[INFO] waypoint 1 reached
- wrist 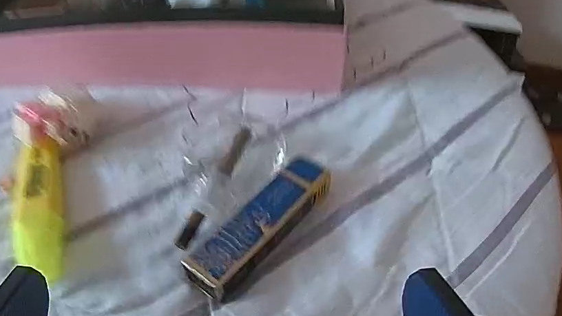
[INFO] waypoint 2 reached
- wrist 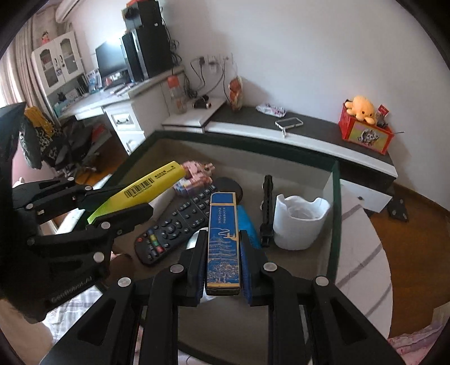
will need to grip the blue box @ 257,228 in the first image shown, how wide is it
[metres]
Somewhere near 0.022 m.
